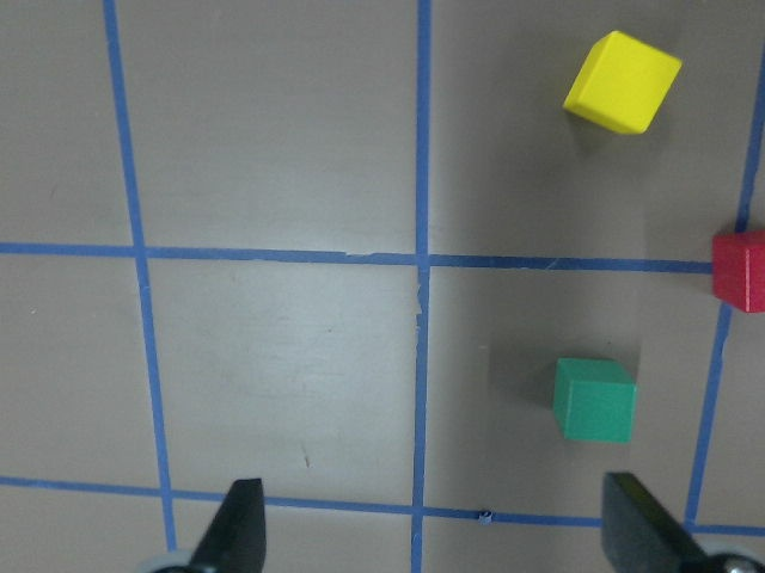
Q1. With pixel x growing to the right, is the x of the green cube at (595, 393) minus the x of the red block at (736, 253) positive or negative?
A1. Negative.

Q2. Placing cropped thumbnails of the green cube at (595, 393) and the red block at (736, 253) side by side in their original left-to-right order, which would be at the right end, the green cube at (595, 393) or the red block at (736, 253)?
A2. The red block.

